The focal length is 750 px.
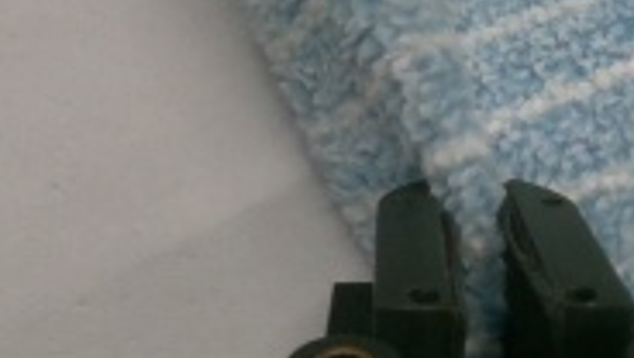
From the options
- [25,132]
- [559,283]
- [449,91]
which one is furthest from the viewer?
[25,132]

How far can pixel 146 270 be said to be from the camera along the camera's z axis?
113 mm

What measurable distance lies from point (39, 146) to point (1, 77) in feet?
0.045

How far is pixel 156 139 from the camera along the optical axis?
0.398ft

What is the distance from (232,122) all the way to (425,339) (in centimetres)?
6.1

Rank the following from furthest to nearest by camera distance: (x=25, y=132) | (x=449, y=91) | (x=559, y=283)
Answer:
(x=25, y=132)
(x=449, y=91)
(x=559, y=283)

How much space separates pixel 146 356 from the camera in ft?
0.355

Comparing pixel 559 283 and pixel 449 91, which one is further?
pixel 449 91

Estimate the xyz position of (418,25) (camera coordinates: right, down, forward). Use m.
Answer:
(0.014, -0.021, 0.101)

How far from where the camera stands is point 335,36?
0.338 ft

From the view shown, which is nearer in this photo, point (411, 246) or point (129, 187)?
point (411, 246)

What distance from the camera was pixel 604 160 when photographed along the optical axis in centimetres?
11.2

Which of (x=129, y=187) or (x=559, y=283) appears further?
(x=129, y=187)

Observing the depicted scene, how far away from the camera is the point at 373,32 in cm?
10.0

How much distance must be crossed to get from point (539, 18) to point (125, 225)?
0.074 m

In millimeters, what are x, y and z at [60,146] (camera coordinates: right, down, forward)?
(-39, -5, 120)

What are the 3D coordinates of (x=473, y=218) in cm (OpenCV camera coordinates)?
(2.1, 0.5, 9.6)

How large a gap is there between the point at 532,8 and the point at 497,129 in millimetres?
25

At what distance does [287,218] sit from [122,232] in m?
0.025

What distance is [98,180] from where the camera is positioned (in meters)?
0.118

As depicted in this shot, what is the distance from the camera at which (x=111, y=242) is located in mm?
114

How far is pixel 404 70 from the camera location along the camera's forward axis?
99mm
